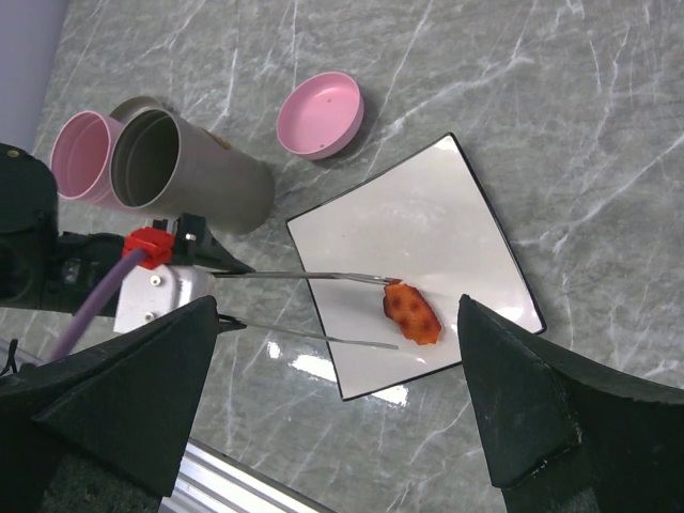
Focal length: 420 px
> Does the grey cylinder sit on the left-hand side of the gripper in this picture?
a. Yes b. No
a
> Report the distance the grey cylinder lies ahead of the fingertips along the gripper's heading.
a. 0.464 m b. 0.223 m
b
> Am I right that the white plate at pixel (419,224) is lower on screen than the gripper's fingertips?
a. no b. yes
a
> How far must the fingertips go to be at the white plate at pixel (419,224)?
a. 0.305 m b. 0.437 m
a
